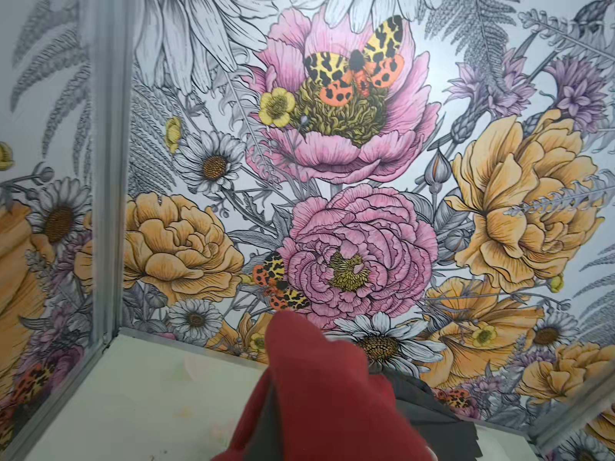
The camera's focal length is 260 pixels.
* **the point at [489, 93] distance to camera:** 42.9 cm
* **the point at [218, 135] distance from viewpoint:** 44.7 cm
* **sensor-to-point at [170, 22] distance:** 37.5 cm
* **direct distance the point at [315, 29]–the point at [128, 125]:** 34.5 cm
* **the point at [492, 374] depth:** 69.8 cm
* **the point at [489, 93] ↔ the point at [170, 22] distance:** 51.5 cm
